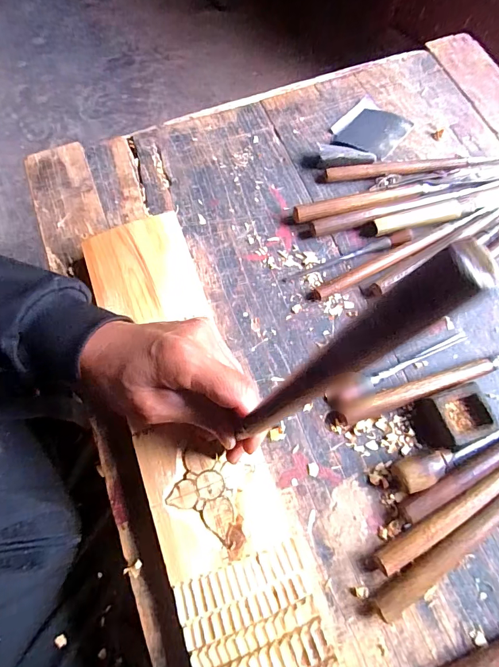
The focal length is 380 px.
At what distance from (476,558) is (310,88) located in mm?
544

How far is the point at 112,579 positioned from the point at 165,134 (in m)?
0.518

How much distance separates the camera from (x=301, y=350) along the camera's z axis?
0.377 m

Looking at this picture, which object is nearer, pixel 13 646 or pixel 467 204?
pixel 13 646

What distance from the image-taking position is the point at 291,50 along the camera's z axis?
1316 millimetres

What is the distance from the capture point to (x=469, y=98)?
485mm

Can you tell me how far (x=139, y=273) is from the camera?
0.364 metres

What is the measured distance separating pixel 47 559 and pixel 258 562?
0.187 metres

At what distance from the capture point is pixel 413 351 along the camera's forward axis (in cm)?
37.9

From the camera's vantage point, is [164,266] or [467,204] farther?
[467,204]

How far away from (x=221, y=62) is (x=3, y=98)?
653 millimetres

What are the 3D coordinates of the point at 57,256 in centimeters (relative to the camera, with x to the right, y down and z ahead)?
(-20.8, -8.4, 40.2)

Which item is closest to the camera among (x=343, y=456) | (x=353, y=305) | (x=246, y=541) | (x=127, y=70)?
(x=246, y=541)

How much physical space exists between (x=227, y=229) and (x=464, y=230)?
0.257 meters

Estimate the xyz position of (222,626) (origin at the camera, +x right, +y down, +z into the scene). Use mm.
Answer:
(-20, 212, 284)

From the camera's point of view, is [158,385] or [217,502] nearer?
[158,385]

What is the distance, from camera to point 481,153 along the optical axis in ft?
1.485

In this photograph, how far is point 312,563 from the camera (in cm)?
32.1

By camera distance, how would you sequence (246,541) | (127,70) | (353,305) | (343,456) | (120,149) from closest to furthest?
(246,541) → (343,456) → (353,305) → (120,149) → (127,70)

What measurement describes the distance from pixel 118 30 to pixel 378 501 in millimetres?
1528

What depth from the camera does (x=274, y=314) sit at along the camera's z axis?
0.386 m

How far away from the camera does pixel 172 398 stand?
0.841 ft

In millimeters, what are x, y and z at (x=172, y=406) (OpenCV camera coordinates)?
(-52, 48, 256)
